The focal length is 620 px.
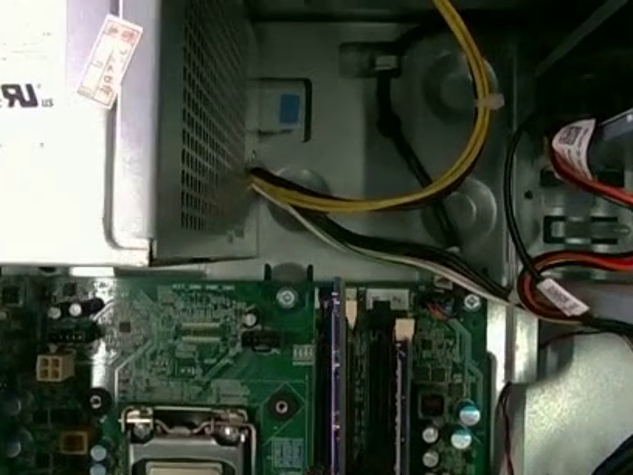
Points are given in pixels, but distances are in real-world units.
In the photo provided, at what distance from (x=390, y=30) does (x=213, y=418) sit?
17.3 centimetres

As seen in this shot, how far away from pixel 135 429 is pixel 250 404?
0.152 feet

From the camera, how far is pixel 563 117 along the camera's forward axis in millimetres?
188

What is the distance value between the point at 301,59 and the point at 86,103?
16.5 centimetres

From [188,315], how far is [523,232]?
13.8 cm

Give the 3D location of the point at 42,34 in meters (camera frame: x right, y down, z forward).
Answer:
(-0.047, -0.035, 0.104)

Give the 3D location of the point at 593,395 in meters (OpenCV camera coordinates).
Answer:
(0.115, 0.065, 0.254)

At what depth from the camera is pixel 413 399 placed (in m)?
0.237

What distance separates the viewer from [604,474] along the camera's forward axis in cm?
19.4

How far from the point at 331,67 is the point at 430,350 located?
12.2 cm

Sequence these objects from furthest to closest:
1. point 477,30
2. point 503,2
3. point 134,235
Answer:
point 477,30, point 503,2, point 134,235

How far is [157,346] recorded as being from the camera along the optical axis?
24.4 cm

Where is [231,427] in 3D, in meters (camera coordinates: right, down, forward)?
(-0.033, 0.075, 0.239)

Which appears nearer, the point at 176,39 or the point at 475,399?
the point at 176,39

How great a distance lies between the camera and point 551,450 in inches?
9.98

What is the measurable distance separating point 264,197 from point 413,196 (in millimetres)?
69

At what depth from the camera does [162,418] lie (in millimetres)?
240

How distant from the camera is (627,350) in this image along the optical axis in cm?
25.5

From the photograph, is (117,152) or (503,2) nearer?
(117,152)

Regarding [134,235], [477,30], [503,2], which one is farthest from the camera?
[477,30]

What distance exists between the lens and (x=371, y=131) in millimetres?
255

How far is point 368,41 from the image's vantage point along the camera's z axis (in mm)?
257

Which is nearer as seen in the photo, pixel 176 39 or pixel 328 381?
pixel 176 39
